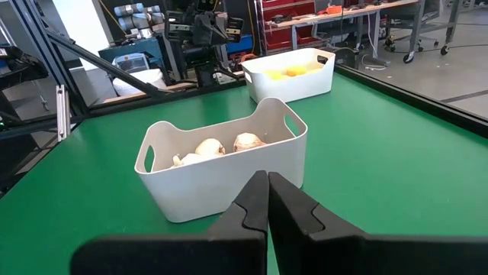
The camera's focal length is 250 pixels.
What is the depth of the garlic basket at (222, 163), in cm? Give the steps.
Physical size: about 17.6 cm
Edges: (141, 178), (306, 142)
Size in the image = sqrt((306 - 141)^2 + (178 - 142)^2) = 169 px
Depth = focal length * physical size / size in the image = 250 * 17.6 / 169 = 26.0 cm
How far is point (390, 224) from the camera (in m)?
0.246
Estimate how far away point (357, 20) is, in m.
3.503
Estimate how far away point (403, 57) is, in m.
3.384
